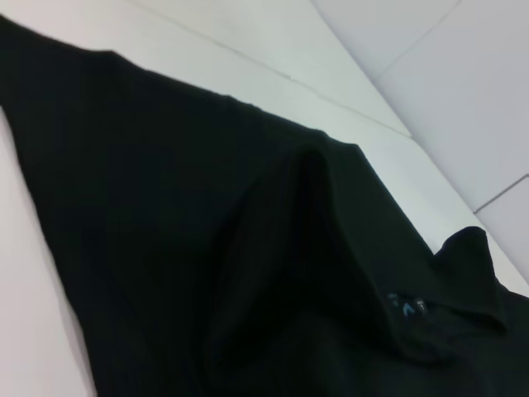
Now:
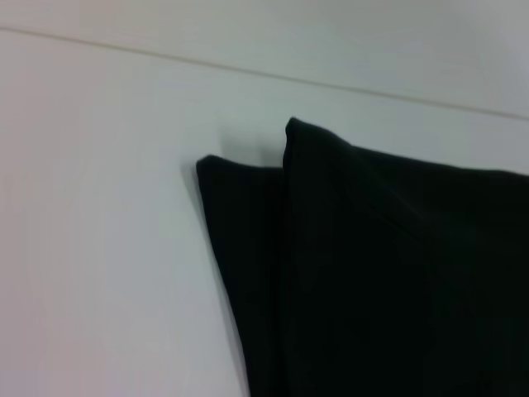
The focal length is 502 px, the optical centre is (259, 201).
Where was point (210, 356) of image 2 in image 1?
out of view
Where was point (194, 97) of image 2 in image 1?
out of view
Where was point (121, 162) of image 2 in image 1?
out of view
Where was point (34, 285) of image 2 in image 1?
out of view
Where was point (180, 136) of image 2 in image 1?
out of view
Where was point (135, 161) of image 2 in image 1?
out of view
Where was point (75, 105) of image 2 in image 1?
out of view
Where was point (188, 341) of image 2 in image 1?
out of view
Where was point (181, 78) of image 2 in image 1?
out of view
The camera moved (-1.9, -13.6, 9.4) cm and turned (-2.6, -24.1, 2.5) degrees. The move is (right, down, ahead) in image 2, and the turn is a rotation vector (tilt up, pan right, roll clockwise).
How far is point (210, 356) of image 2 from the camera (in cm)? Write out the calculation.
Same point in image 1: out of view, so can't triangulate
Depth by eye ≈ 21.7 cm
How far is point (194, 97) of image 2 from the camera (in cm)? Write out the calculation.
Same point in image 1: out of view, so can't triangulate
Depth by eye ≈ 32.4 cm
